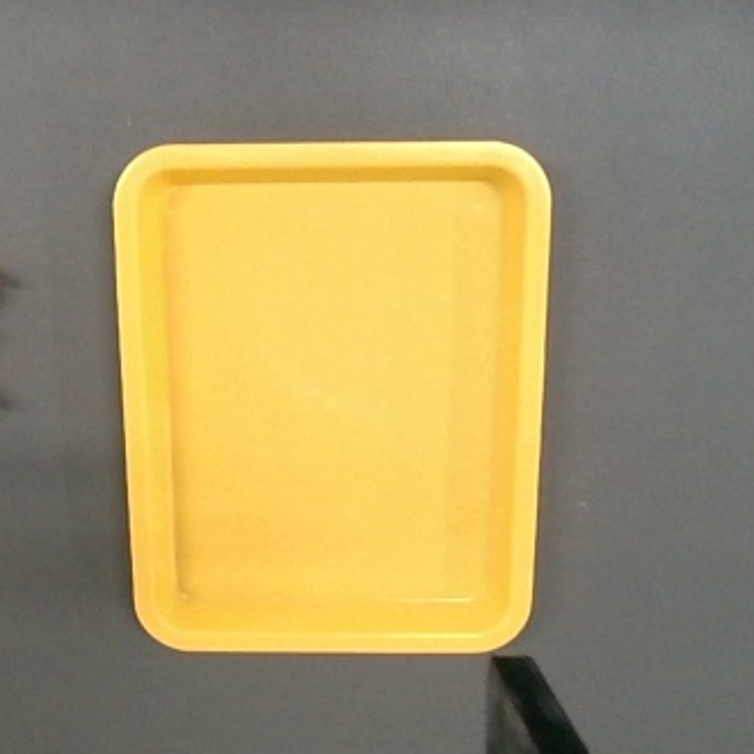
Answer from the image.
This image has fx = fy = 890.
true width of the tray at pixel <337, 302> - 266 mm
